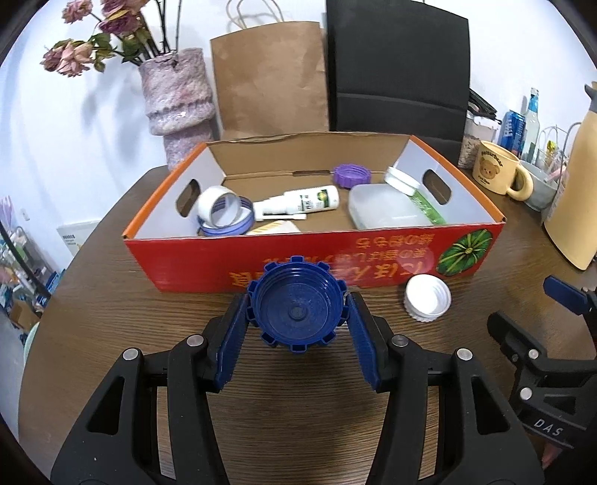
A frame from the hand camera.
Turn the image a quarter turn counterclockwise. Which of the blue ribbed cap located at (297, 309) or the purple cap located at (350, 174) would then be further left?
the purple cap
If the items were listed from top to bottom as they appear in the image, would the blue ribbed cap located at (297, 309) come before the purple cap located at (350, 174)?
no
